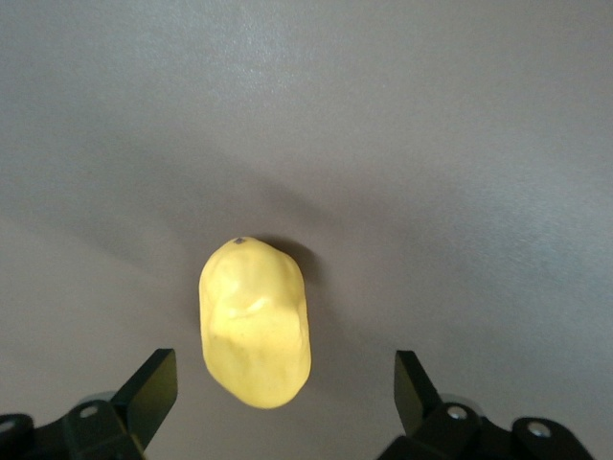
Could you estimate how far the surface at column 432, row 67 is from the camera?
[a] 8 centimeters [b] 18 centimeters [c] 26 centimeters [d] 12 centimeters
[b] 18 centimeters

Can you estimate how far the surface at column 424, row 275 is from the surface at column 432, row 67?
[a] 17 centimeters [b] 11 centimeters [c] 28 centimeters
[b] 11 centimeters

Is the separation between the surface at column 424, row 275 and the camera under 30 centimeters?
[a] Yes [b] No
[a] Yes

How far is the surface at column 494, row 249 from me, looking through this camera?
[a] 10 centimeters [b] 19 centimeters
[b] 19 centimeters

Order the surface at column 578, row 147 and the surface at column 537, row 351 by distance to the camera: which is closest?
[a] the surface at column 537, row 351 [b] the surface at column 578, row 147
[b] the surface at column 578, row 147

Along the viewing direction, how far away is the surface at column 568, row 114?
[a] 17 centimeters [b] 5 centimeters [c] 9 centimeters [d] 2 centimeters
[a] 17 centimeters

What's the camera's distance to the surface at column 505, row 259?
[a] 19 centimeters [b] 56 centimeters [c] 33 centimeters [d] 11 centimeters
[a] 19 centimeters

